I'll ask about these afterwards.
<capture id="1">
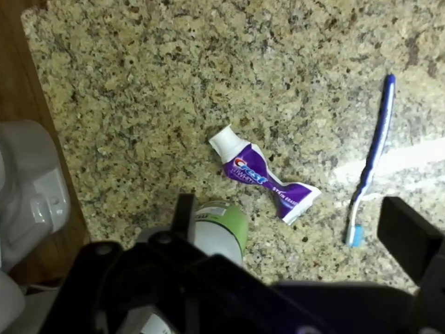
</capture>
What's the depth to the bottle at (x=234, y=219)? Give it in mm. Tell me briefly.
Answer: That's 326 millimetres.
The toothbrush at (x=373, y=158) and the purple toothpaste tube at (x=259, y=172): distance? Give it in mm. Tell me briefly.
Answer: Best guess: 121 millimetres.
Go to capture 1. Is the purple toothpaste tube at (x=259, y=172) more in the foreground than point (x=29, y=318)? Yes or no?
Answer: Yes
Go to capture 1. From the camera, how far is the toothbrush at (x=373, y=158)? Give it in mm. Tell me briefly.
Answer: Depth: 357 millimetres.
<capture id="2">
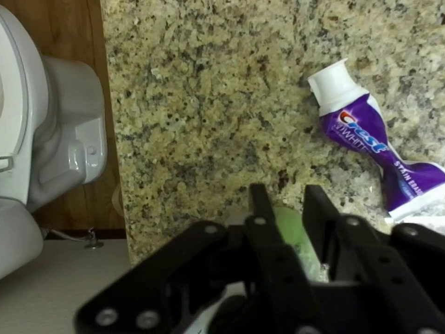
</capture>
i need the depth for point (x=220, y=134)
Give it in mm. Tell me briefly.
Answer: Roughly 299 millimetres.
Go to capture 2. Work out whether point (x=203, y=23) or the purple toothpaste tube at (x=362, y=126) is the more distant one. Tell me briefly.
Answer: I think point (x=203, y=23).
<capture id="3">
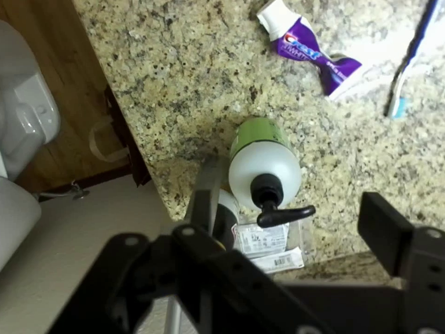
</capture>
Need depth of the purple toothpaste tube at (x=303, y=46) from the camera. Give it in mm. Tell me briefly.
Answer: Approximately 344 millimetres.
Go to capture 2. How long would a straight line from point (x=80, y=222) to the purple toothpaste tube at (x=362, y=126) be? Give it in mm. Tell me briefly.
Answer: About 1323 millimetres, straight-line.
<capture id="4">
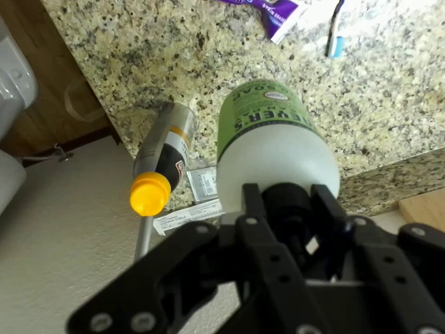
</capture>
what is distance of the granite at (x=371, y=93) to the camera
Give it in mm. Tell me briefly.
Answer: Maybe 441 millimetres.
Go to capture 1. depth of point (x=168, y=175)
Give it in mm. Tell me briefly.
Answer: Somewhere near 401 millimetres.
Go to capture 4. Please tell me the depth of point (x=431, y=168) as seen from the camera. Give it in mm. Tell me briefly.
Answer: 452 millimetres, roughly.
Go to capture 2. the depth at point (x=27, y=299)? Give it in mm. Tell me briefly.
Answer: I'd say 767 millimetres.
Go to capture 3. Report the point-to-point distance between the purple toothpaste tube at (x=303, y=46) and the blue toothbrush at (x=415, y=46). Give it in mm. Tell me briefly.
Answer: About 123 millimetres, straight-line.
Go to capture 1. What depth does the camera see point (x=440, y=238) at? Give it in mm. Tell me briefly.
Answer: Depth: 121 millimetres.
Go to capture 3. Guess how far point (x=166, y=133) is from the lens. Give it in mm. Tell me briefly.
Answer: Roughly 420 millimetres.
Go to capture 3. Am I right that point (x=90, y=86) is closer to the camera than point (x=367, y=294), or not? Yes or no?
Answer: No
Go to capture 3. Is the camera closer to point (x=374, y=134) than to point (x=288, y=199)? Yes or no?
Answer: No
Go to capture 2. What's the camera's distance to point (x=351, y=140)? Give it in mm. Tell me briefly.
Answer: Depth: 240 millimetres.
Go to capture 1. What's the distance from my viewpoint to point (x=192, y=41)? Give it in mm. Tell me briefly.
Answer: 381 millimetres.
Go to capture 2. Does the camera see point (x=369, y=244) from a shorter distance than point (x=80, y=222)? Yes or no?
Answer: Yes
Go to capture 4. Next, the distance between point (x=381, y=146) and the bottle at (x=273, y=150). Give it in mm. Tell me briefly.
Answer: Straight line: 366 millimetres.
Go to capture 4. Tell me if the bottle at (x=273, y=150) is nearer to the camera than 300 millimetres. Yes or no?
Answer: Yes
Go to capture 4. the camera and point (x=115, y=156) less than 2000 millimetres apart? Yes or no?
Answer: Yes
